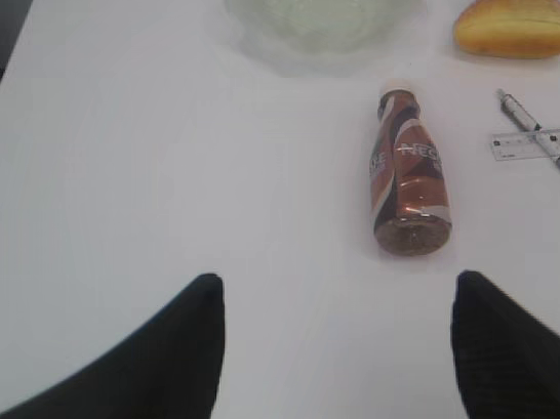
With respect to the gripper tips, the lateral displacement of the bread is 17.4 cm right.
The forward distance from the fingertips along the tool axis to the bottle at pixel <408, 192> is 23.0 cm.
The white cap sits 45.5 cm from the camera.
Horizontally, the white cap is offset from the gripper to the right.
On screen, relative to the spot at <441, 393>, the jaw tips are higher.
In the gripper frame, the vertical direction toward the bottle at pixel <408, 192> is down.
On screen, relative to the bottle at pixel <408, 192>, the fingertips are lower.
